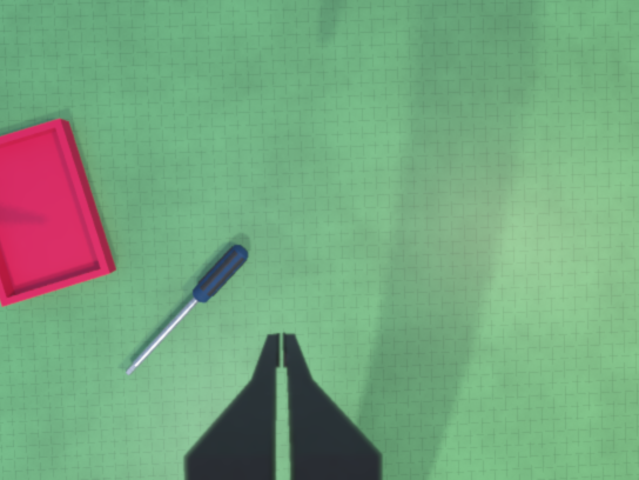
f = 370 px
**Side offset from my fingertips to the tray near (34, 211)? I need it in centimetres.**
left: 20 cm

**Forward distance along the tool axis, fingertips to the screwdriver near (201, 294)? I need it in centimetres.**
17 cm

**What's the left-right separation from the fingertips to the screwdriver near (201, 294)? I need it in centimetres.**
left: 6 cm

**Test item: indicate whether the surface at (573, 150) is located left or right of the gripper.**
right

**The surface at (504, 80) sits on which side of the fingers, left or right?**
right

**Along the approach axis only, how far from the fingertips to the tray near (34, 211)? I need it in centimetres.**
18 cm

